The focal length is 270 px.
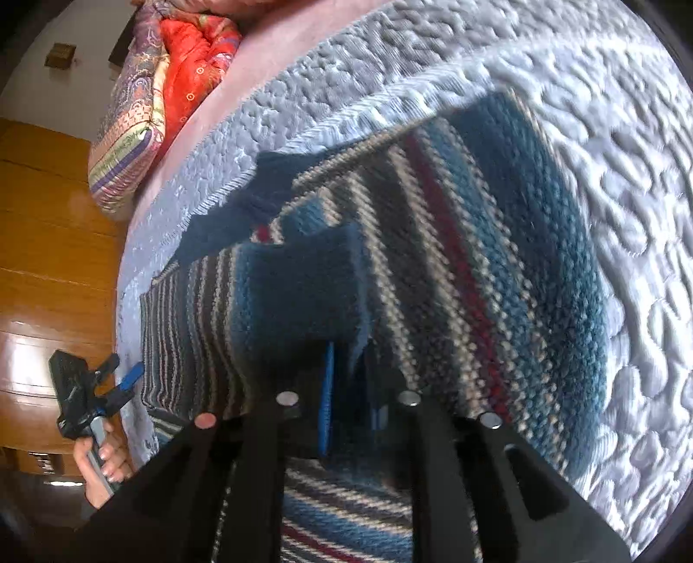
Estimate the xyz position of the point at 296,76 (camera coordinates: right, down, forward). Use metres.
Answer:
(-0.060, -0.240, 0.231)

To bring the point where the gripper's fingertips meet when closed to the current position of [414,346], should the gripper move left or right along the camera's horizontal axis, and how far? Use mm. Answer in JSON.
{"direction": "right", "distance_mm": 25}

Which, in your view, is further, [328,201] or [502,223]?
[328,201]

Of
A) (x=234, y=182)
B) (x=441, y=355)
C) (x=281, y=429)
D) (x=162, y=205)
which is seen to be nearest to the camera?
(x=281, y=429)

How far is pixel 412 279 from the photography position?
0.347 feet

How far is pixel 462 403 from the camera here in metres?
0.082

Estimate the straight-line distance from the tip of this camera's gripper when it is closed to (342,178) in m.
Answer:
0.096

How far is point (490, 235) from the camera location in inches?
3.34

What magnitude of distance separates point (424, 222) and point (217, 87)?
1.945 ft

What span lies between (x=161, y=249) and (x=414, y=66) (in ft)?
1.456

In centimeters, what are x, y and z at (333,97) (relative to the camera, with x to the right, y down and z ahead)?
(-1.4, -17.4, 20.1)

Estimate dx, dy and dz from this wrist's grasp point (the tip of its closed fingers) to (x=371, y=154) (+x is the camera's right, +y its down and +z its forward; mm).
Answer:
(11, -106, 1)

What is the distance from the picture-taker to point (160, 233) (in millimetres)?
390

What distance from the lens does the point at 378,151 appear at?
127 millimetres

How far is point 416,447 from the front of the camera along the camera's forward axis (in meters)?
0.064

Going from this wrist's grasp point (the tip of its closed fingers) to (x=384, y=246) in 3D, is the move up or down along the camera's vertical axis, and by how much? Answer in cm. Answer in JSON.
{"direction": "up", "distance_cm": 5.4}

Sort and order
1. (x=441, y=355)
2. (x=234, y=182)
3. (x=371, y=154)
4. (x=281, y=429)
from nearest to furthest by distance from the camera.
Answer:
(x=281, y=429), (x=441, y=355), (x=371, y=154), (x=234, y=182)

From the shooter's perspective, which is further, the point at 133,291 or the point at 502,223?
the point at 133,291

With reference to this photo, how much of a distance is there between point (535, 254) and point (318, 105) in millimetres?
231

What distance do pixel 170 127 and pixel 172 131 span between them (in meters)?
0.011

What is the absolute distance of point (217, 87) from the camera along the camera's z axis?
40.5cm

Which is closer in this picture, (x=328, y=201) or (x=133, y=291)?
(x=328, y=201)

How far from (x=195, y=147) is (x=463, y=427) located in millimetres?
518

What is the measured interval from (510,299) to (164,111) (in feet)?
2.158

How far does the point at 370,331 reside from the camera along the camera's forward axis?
121 millimetres

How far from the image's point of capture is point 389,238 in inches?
4.53

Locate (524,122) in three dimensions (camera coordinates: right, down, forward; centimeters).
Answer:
(7.1, -6.6, 7.5)
